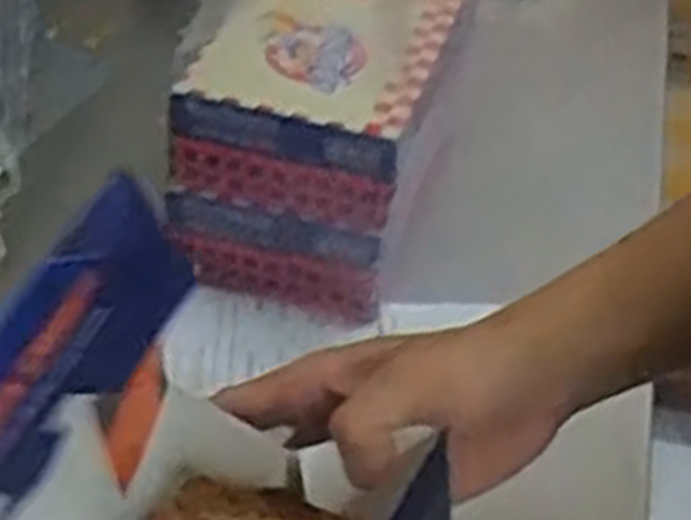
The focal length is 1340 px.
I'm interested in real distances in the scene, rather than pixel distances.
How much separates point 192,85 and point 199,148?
3.1cm

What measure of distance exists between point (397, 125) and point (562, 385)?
0.552 ft

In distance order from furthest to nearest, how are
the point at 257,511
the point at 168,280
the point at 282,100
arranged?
the point at 282,100, the point at 257,511, the point at 168,280

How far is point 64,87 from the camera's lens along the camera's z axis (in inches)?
30.43

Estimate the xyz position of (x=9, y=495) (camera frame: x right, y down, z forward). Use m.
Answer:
(-0.092, 0.065, 0.368)

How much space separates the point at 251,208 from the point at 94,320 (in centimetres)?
25.6

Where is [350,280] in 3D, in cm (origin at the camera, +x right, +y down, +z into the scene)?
(0.2, 1.0, 64.9)

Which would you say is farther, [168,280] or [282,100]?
[282,100]

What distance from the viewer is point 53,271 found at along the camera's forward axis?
0.379 m

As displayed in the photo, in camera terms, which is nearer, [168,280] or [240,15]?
[168,280]

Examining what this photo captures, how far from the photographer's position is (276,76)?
24.47 inches

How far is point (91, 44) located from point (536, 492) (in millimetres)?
424

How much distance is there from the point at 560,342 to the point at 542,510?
12.1 cm

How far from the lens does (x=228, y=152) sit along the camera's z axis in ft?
2.049

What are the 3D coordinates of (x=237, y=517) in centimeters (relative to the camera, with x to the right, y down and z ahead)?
(-3.7, 8.8, 46.0)

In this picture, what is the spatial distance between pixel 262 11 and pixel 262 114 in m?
0.068

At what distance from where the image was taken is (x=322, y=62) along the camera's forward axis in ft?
2.080

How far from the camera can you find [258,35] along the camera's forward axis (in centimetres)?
63.6

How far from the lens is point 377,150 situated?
599mm

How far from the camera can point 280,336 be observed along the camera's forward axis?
646mm

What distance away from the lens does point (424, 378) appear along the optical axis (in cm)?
46.2

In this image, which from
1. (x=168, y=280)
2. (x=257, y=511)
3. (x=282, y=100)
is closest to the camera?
(x=168, y=280)
